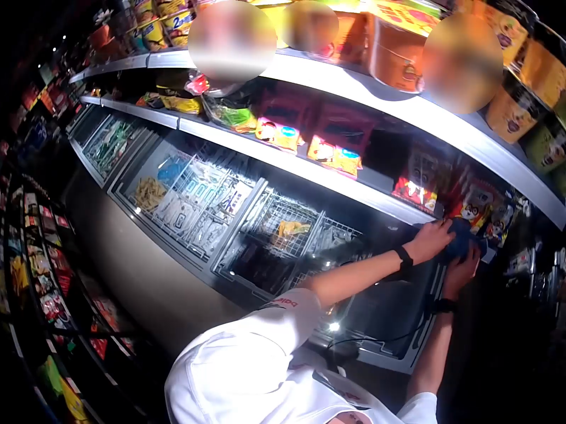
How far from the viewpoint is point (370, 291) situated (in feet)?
3.512

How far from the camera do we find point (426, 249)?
1.329 feet

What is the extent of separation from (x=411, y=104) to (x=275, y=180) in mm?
880

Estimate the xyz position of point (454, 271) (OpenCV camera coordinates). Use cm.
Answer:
(43.8, 16.0, 41.7)

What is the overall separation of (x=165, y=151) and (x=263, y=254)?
3.328ft

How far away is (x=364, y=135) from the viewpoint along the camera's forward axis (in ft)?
1.612

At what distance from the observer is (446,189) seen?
0.477 meters

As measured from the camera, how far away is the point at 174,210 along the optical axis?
3.909 ft

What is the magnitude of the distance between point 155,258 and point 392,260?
5.696 ft

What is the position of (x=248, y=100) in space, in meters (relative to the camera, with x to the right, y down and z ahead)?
(-0.098, -0.292, 0.519)

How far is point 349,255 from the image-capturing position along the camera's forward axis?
1.015m

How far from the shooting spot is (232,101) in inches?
20.49

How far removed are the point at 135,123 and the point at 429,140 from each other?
226.6 cm

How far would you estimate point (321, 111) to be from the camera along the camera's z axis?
0.506 meters

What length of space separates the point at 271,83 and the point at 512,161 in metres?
0.587

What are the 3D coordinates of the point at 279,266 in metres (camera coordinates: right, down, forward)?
(-0.020, 0.266, 1.042)

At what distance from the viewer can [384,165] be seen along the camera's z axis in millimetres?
524

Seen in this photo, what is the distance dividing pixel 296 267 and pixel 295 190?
39.6 cm
